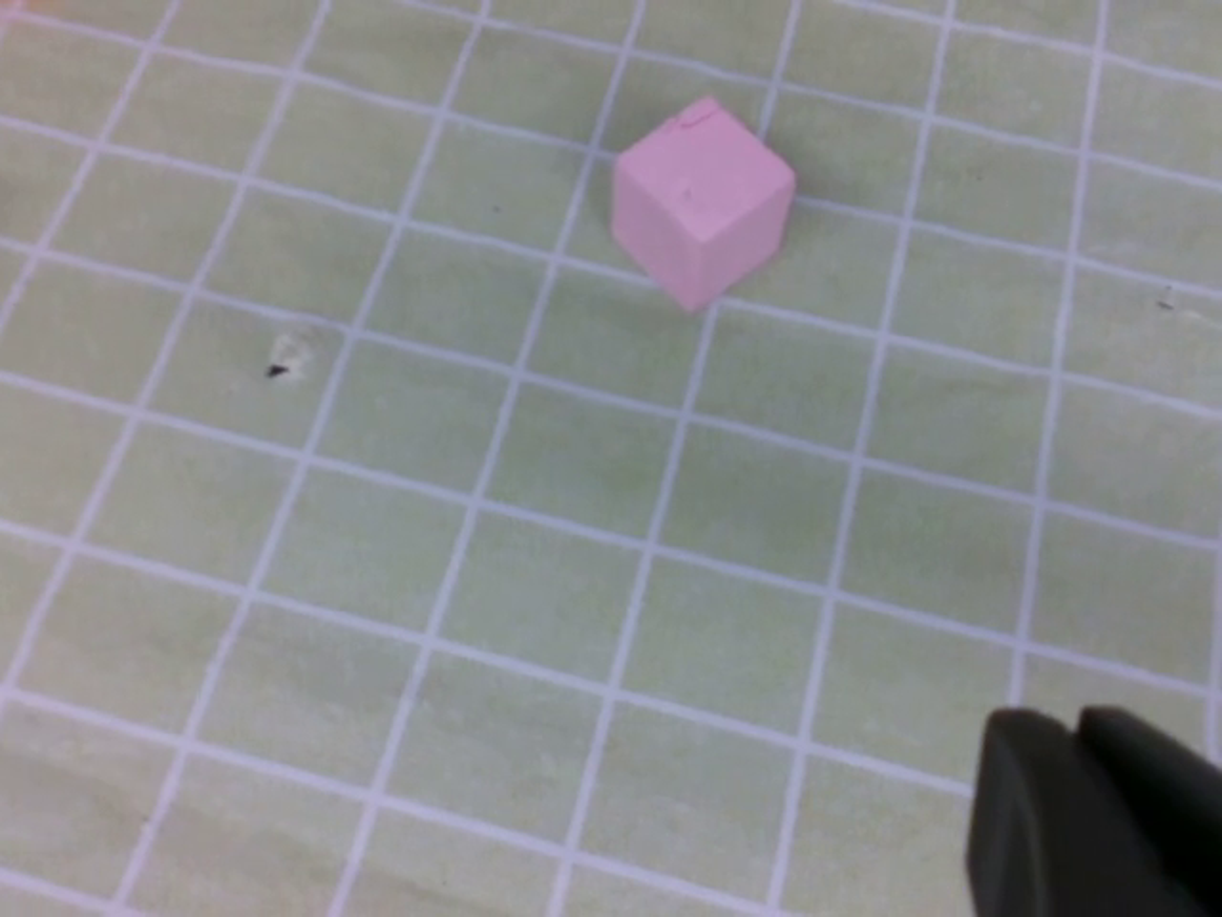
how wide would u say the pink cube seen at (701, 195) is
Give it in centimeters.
4.9
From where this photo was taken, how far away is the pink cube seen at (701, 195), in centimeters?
31.1
